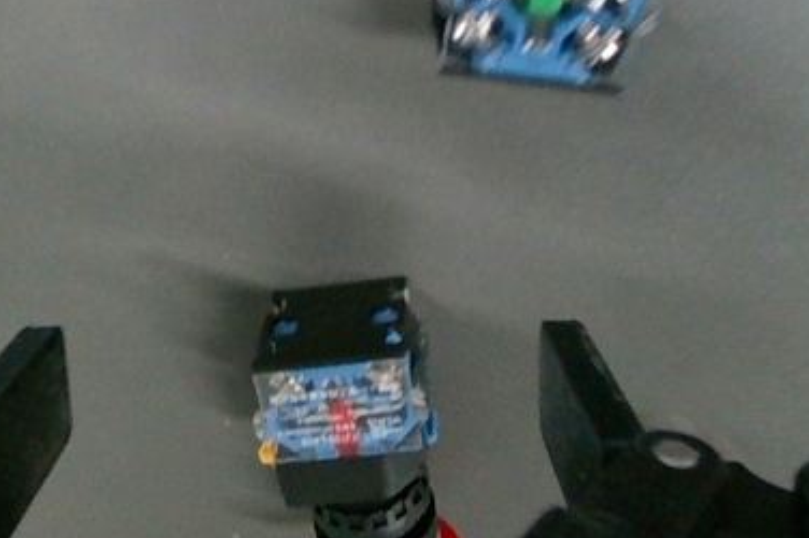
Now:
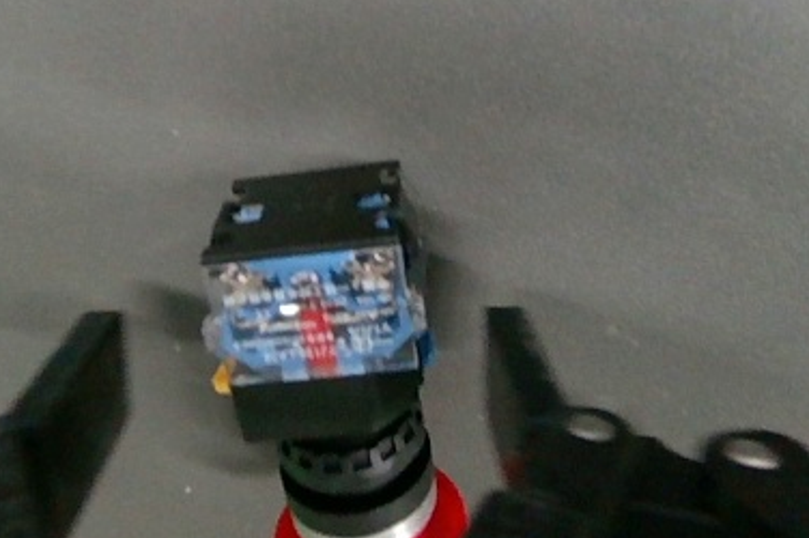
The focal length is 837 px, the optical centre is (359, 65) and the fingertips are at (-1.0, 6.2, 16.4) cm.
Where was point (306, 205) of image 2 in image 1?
[332, 320]
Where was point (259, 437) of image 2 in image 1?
[298, 503]
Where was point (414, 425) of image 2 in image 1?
[421, 489]
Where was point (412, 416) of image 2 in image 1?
[419, 482]
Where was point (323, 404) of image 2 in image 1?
[348, 477]
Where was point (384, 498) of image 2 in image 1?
out of view
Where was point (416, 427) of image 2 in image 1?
[422, 490]
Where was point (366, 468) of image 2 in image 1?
[383, 526]
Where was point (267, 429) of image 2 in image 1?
[305, 496]
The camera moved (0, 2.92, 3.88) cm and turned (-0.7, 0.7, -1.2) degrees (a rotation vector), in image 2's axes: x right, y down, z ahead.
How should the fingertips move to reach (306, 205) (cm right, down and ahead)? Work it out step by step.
In image 1: (332, 320)
Lens distortion: small
With the camera's turn undone = (332, 320) rotated by (0.7, -0.7, 1.2) degrees = (317, 308)
Parallax in y = 308 - 205 = 103 px
Pixels from centre = 308 - 65 = 243 px
Depth = (focal length * move down - pixels from centre * move ahead) / parallax = (837 * 2.92 - 243 * 3.88) / 103 = (2444.04 - 942.84) / 103 = 1501.2 / 103 = 14.6 cm
Right of the camera = (x - centre x) * depth / focal length = (306 - 359) * 14.6 / 837 = -0.9 cm
Down from the camera = (y - centre y) * depth / focal length = (205 - 65) * 14.6 / 837 = 2.4 cm
Offset = (right, down, depth) - fingertips = (-0.9, 2.4, 14.6) - (-1.0, 6.2, 16.4) = (0.1, -3.8, -1.8) cm
Between the fingers? no
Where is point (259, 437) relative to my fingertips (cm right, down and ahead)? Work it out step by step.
In image 1: (298, 503)
Lens distortion: small
With the camera's turn undone = (298, 503) rotated by (0.7, -0.7, 1.2) degrees = (279, 489)
Parallax in y = 489 - 437 = 52 px
Pixels from centre = 489 - 65 = 424 px
Depth = (focal length * move down - pixels from centre * move ahead) / parallax = (837 * 2.92 - 424 * 3.88) / 52 = (2444.04 - 1645.12) / 52 = 798.92 / 52 = 15.4 cm
Right of the camera = (x - centre x) * depth / focal length = (259 - 359) * 15.4 / 837 = -1.8 cm
Down from the camera = (y - centre y) * depth / focal length = (437 - 65) * 15.4 / 837 = 6.8 cm
Offset = (right, down, depth) - fingertips = (-1.8, 6.8, 15.4) - (-1.0, 6.2, 16.4) = (-0.8, 0.6, -1.0) cm
Between the fingers? yes
